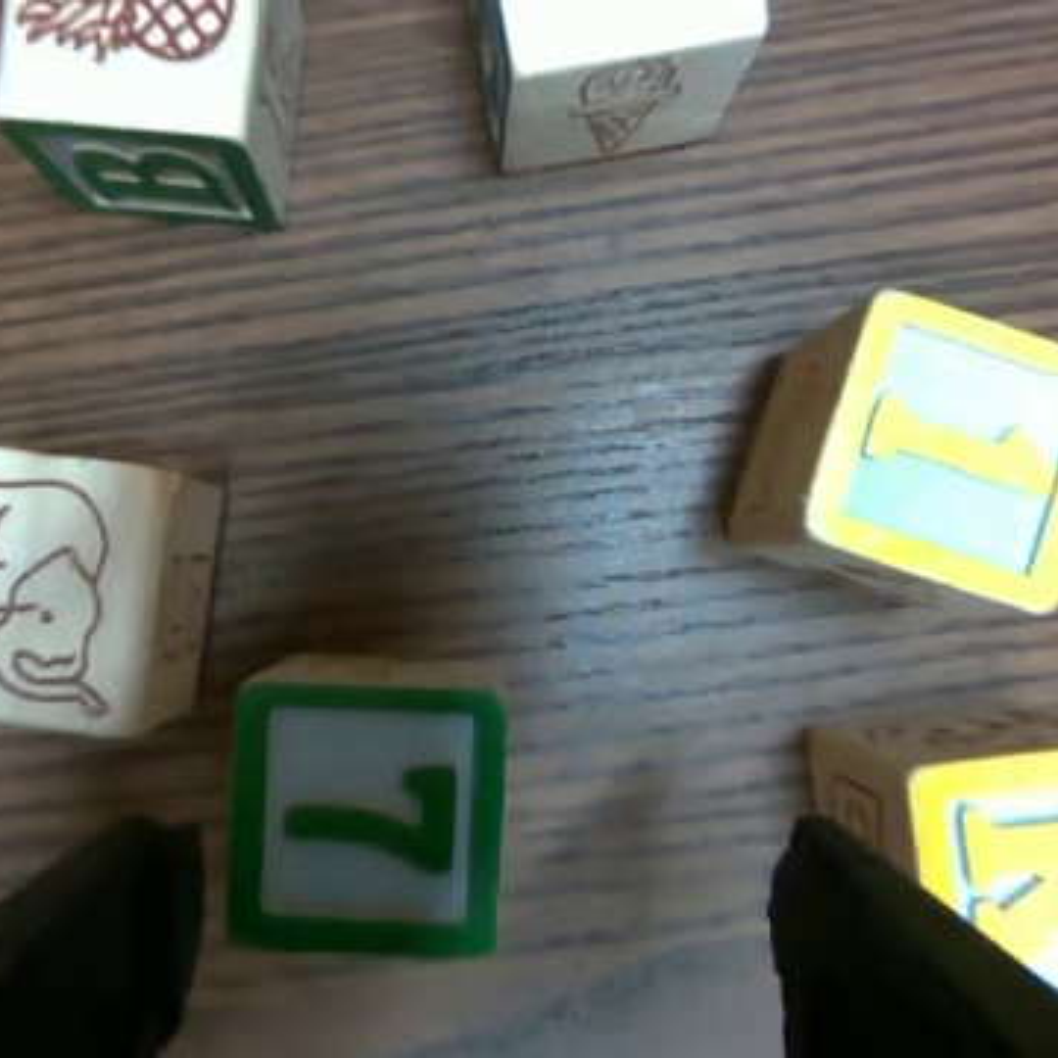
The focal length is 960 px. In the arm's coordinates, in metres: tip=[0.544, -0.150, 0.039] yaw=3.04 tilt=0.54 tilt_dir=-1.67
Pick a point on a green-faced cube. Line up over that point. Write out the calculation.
Green-faced cube: at (365, 806)
Going straight down, the gripper lands at: (445, 850)
Gap right in the image ≈ -0.009 m
Gap up in the image ≈ 0.005 m
Image right, in the arm's axes = (cos(yaw), sin(yaw)) = (cos(3.04), sin(3.04)) = (-0.995, 0.101)
Image up, in the arm's axes = (-sin(yaw), cos(yaw)) = (-0.101, -0.995)
Move = gap right × image right + gap up × image up = -0.009 × (-0.995, 0.101) + 0.005 × (-0.101, -0.995) = (0.008, -0.006) m
Goal = tip + move = (0.544, -0.150) + (0.008, -0.006) = (0.552, -0.156) m
Distance to move = √(0.008² + (-0.006)²) = 0.010 m
Already lined up (within 0.02 m)? 0.010 < 0.02, so yes
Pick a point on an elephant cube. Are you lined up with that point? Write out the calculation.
Elephant cube: at (39, 577)
Going straight down, the gripper lands at: (445, 850)
Gap right in the image ≈ -0.045 m
Gap up in the image ≈ 0.030 m
Image right, in the arm's axes = (cos(yaw), sin(yaw)) = (cos(3.04), sin(3.04)) = (-0.995, 0.101)
Image up, in the arm's axes = (-sin(yaw), cos(yaw)) = (-0.101, -0.995)
Move = gap right × image right + gap up × image up = -0.045 × (-0.995, 0.101) + 0.030 × (-0.101, -0.995) = (0.042, -0.034) m
Goal = tip + move = (0.544, -0.150) + (0.042, -0.034) = (0.586, -0.184) m
Distance to move = √(0.042² + (-0.034)²) = 0.054 m
Lined up (within 0.02 m)? 0.054 ≥ 0.02, so no
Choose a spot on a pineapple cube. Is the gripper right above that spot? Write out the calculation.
Pineapple cube: at (148, 107)
Going straight down, the gripper lands at: (445, 850)
Gap right in the image ≈ -0.035 m
Gap up in the image ≈ 0.084 m
Image right, in the arm's axes = (cos(yaw), sin(yaw)) = (cos(3.04), sin(3.04)) = (-0.995, 0.101)
Image up, in the arm's axes = (-sin(yaw), cos(yaw)) = (-0.101, -0.995)
Move = gap right × image right + gap up × image up = -0.035 × (-0.995, 0.101) + 0.084 × (-0.101, -0.995) = (0.026, -0.087) m
Goal = tip + move = (0.544, -0.150) + (0.026, -0.087) = (0.570, -0.237) m
Distance to move = √(0.026² + (-0.087)²) = 0.091 m
Lined up (within 0.02 m)? 0.091 ≥ 0.02, so no
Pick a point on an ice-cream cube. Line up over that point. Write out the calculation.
Ice-cream cube: at (618, 72)
Going straight down, the gripper lands at: (445, 850)
Gap right in the image ≈ 0.019 m
Gap up in the image ≈ 0.089 m
Image right, in the arm's axes = (cos(yaw), sin(yaw)) = (cos(3.04), sin(3.04)) = (-0.995, 0.101)
Image up, in the arm's axes = (-sin(yaw), cos(yaw)) = (-0.101, -0.995)
Move = gap right × image right + gap up × image up = 0.019 × (-0.995, 0.101) + 0.089 × (-0.101, -0.995) = (-0.028, -0.087) m
Goal = tip + move = (0.544, -0.150) + (-0.028, -0.087) = (0.516, -0.237) m
Distance to move = √((-0.028)² + (-0.087)²) = 0.091 m
Already lined up (within 0.02 m)? 0.091 ≥ 0.02, so no
